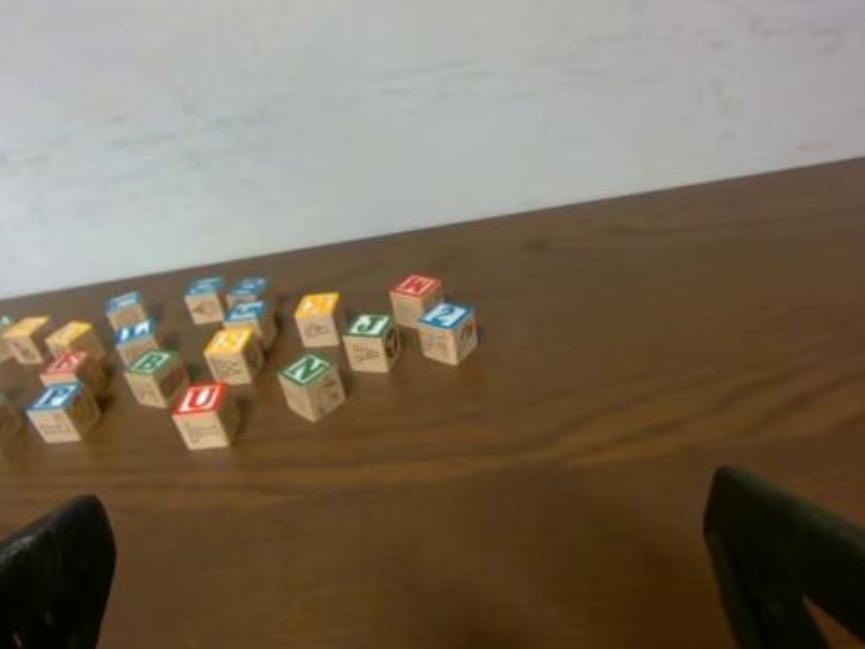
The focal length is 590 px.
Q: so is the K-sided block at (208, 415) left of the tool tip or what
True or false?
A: True
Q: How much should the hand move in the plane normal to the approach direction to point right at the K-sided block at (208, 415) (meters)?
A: 0.116 to the left / 0.133 down
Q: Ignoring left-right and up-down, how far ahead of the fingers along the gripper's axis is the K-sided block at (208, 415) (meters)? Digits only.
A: 0.234
